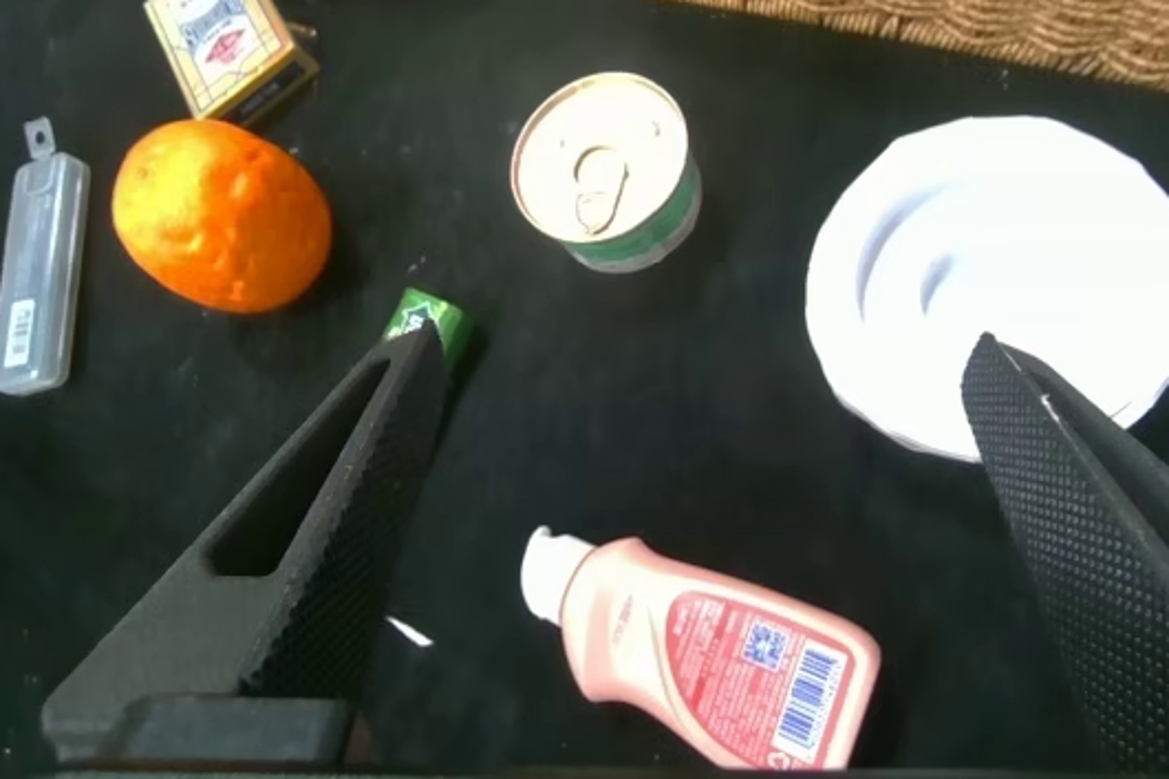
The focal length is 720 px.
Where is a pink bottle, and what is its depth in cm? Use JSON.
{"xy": [739, 665], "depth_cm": 20.6}
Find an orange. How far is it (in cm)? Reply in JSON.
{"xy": [221, 217], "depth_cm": 26.6}
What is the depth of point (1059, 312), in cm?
21.4
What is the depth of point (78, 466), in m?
0.332
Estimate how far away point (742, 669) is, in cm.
20.5
